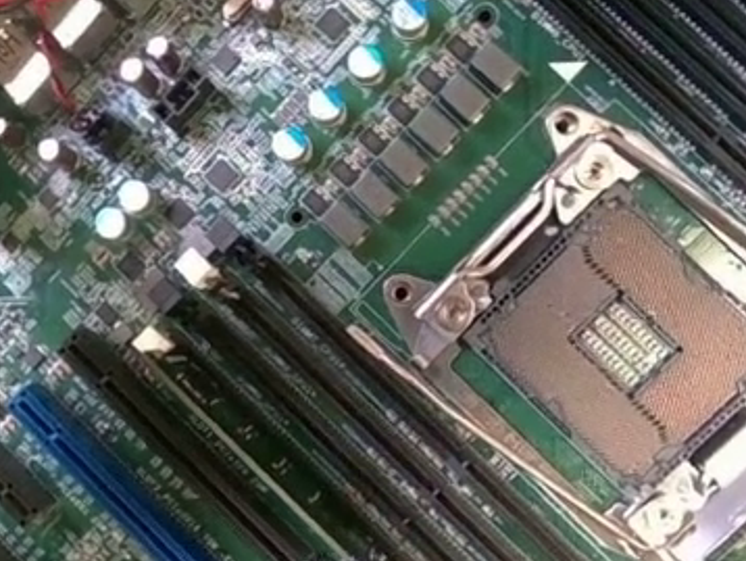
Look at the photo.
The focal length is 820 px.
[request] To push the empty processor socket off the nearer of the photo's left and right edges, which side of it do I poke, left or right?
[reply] left
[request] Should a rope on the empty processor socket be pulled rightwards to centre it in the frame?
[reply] no
